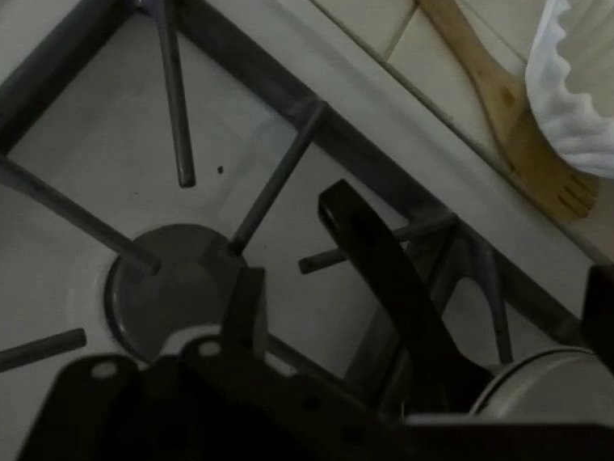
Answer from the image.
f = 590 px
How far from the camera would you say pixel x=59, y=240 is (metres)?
0.266 meters.
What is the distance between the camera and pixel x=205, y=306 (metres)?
It's about 0.278 meters away.
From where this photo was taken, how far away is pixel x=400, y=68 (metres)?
The camera is 0.349 meters from pixel x=400, y=68.
